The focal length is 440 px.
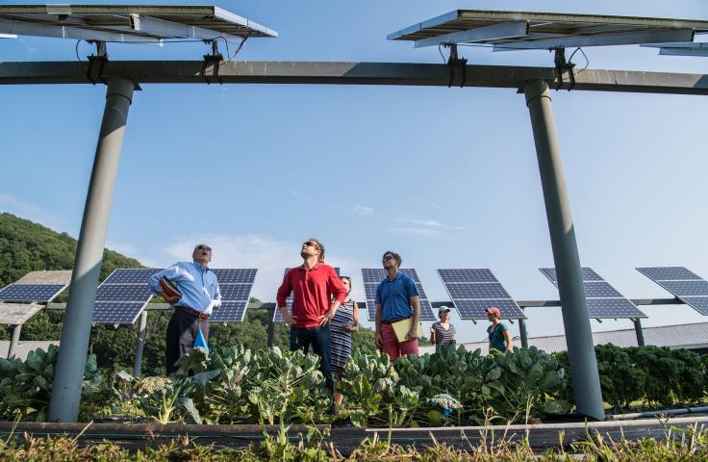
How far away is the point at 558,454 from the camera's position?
2.36m

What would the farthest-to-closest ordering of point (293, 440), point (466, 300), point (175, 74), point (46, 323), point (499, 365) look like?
point (46, 323) → point (466, 300) → point (175, 74) → point (499, 365) → point (293, 440)

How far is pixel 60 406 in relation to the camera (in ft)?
13.9

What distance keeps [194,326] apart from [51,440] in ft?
8.18

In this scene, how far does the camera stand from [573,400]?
482cm

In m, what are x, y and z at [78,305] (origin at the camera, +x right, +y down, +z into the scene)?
(-2.87, 0.78, 4.57)

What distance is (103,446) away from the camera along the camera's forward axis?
8.29ft

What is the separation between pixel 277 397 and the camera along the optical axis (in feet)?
12.5

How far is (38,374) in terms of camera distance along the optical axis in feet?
14.9

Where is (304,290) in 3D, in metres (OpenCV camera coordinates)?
(-0.54, 0.65, 4.83)

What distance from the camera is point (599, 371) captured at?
543 cm

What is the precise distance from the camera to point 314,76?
5500 millimetres

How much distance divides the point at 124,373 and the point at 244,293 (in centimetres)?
657

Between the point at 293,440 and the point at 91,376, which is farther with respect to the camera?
the point at 91,376

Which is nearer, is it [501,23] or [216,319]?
[501,23]

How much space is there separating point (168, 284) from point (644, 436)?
14.9 ft

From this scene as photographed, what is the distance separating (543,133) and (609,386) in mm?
3168

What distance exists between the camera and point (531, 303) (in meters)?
11.1

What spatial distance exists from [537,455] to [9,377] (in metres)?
4.91

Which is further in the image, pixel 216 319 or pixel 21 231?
pixel 21 231

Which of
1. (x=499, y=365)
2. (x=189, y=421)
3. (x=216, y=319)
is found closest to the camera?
(x=189, y=421)

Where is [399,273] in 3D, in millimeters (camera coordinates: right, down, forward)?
(597, 559, 5734)

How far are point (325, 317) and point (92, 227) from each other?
271 centimetres
